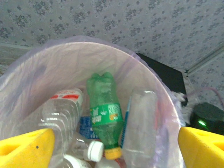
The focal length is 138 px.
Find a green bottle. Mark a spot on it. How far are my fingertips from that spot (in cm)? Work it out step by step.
Where the fingertips would meet: pixel (115, 135), depth ≈ 9.3 cm
Green bottle: pixel (105, 112), depth ≈ 24.4 cm
Ahead = object depth - fingertip depth = 24.4 - 9.3 = 15.1 cm
Right of the fingertips ≈ -1.6 cm
Down from the fingertips ≈ 1.6 cm
Straight-line distance = √(ahead² + right² + down²) = √(15.1² + (-1.6)² + 1.6²) = 15.3 cm
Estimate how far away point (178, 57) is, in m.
0.793
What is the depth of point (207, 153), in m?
0.065
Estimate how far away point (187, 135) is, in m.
0.081
